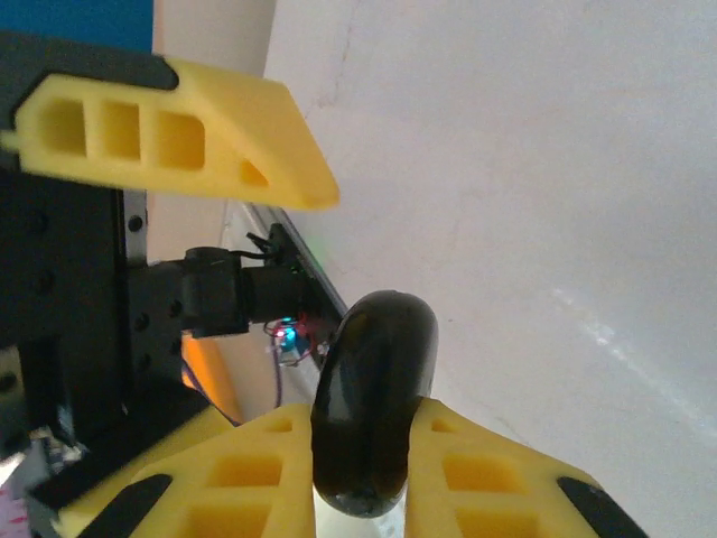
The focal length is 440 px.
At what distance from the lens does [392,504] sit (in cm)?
8.4

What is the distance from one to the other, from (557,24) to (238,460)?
25.4cm

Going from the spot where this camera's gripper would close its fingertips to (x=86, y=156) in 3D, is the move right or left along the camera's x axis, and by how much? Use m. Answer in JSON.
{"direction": "left", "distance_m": 0.052}

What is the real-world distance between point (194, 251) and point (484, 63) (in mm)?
303

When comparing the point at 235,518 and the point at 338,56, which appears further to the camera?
the point at 338,56

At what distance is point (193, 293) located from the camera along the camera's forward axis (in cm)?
40.9

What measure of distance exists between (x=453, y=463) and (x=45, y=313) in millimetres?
115

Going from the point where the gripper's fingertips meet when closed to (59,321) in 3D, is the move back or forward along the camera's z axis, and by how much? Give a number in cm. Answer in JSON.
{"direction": "forward", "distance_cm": 3.1}

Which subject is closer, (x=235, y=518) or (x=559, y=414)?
(x=235, y=518)

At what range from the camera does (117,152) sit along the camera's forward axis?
81mm

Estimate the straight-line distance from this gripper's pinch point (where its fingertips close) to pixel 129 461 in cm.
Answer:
7.5

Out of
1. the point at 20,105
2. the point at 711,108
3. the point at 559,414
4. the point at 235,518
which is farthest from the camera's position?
the point at 559,414

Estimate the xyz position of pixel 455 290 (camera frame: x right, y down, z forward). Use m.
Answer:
(0.067, 0.015, 0.299)

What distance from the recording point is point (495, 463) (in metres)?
0.069

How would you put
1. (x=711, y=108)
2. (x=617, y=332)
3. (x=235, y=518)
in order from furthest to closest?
(x=617, y=332), (x=711, y=108), (x=235, y=518)

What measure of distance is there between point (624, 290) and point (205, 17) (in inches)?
23.31

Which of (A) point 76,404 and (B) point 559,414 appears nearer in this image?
(A) point 76,404

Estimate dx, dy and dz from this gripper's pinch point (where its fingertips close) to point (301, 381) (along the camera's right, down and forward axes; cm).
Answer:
(-6.6, 9.9, 42.6)

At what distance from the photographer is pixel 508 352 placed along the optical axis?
0.264 meters

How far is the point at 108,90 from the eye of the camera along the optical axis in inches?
3.02

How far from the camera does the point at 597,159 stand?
21.2 centimetres

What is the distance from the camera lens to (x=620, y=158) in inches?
8.02

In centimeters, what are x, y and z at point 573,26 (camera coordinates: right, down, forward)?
(10.9, -12.2, 22.0)

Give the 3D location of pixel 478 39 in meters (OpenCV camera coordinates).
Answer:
(0.076, -0.142, 0.271)

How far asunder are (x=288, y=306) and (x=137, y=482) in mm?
411

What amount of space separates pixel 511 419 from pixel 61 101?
26.6cm

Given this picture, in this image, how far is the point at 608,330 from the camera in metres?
0.212
